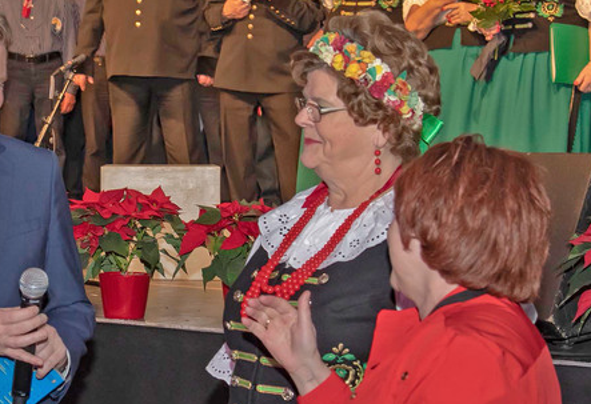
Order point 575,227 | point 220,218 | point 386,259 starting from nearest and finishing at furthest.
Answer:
point 386,259 < point 575,227 < point 220,218

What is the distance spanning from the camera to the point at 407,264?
128cm

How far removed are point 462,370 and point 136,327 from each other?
1.61 m

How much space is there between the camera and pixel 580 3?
17.4ft

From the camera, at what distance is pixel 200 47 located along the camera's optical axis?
247 inches

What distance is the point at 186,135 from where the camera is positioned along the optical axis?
6.29 metres

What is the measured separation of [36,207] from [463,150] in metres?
0.81

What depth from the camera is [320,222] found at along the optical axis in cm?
185

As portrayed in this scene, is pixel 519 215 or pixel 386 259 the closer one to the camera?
pixel 519 215

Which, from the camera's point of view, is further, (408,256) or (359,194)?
(359,194)

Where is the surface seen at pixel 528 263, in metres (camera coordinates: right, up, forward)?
(0.27, -0.07, 1.24)

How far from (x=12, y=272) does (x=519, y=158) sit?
869mm

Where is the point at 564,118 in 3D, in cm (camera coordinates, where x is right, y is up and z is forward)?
(135, 42, 537)

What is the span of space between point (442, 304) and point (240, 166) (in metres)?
4.82

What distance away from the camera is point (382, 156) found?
1836 mm

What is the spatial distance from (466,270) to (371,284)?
47 cm

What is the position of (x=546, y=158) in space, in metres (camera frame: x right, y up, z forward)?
(0.60, 0.11, 2.58)

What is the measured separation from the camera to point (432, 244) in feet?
4.02

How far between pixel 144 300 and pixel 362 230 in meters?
1.18

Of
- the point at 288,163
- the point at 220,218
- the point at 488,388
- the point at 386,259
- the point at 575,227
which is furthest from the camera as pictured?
the point at 288,163

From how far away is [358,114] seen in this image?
70.5 inches

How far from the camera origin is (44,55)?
6852 millimetres

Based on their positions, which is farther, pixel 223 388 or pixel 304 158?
pixel 223 388
